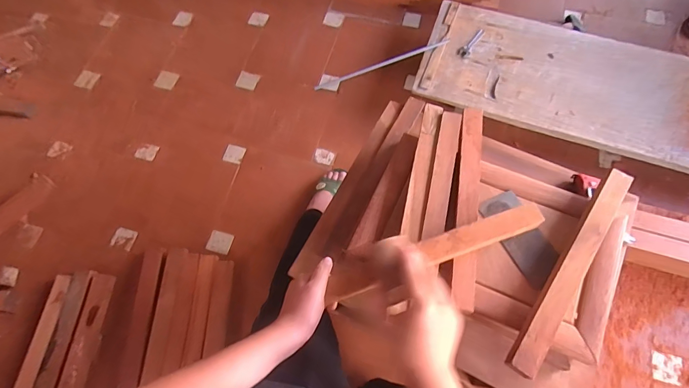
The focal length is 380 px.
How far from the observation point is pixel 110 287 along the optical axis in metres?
1.14

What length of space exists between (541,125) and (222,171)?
3.419ft

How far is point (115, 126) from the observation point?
1.41m

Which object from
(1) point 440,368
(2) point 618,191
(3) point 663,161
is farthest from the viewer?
(3) point 663,161

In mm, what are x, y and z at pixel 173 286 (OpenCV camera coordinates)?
(-492, 266, 1101)

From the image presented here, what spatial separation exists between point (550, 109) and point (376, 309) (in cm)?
102.3

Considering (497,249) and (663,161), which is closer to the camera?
(497,249)

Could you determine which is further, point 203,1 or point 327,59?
point 203,1

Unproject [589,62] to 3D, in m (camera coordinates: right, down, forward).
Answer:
(0.828, -0.443, 1.294)

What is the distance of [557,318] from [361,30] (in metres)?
1.35

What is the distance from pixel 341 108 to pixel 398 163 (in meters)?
0.81

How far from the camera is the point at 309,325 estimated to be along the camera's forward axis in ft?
1.57

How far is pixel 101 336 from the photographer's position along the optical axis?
1097 mm

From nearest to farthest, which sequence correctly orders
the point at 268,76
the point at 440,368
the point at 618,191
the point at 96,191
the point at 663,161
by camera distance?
the point at 440,368, the point at 618,191, the point at 663,161, the point at 96,191, the point at 268,76

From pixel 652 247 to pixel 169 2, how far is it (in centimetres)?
203.7

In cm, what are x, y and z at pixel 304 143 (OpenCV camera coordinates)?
(-14.1, -17.7, 134.8)

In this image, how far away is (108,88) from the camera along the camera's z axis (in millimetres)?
1506

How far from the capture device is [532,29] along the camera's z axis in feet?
4.47

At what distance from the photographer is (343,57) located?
4.891ft

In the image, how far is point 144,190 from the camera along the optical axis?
1275mm

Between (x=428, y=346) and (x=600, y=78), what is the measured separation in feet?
4.13

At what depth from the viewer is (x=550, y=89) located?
4.064ft

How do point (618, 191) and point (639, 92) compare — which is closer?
point (618, 191)
